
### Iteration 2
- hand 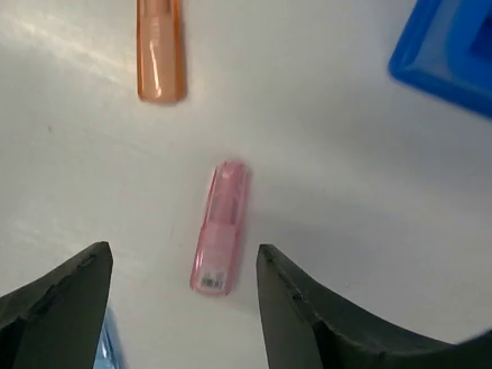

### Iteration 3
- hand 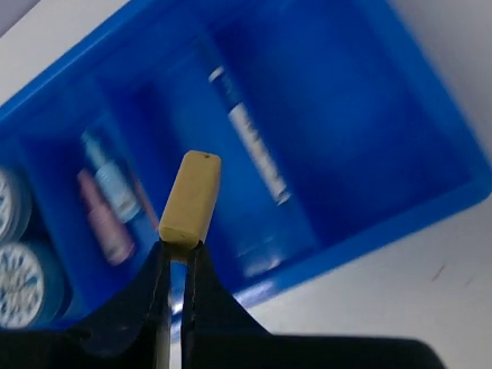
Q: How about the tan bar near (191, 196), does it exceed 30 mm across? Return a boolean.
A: False
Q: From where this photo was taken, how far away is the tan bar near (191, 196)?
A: ~140 mm
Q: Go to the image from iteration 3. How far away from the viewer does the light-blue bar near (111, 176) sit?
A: ~351 mm
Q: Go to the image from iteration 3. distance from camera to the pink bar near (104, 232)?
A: ~351 mm
